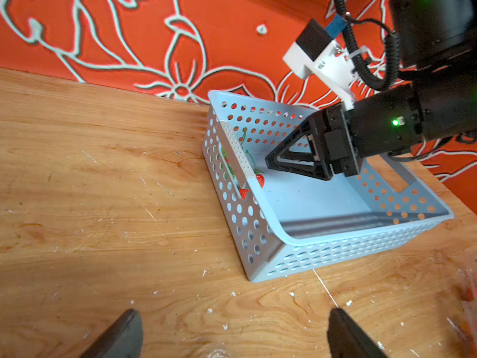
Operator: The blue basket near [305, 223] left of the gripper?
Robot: no
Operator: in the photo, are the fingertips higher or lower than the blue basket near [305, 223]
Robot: lower
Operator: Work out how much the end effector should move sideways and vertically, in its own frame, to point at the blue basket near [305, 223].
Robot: right by 4in, then down by 4in
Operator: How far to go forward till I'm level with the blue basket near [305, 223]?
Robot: 8in
